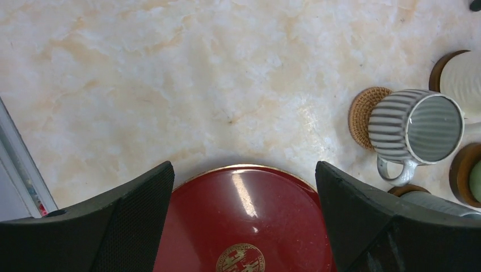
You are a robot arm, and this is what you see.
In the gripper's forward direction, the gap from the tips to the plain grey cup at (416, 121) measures 135 millimeters.
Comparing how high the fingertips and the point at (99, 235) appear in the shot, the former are higher.
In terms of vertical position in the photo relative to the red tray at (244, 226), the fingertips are further up.
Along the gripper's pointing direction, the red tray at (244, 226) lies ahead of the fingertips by 42 millimeters.
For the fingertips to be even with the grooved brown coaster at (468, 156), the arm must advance 148 millimeters.
